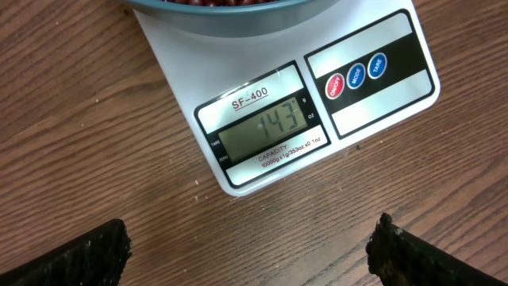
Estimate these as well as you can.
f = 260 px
**What is the projected distance from the fingertips to the scale seen at column 358, row 119 along the approach direction? A rough figure will do. Write numbers in words.**
Eight centimetres

**left/right distance from the fingertips to the scale seen at column 358, row 119
A rough figure will do. Write numbers in words.**
Right six centimetres

**Would you say the end effector should go up or down, in its camera view, to point directly at the scale seen at column 358, row 119?**
Up

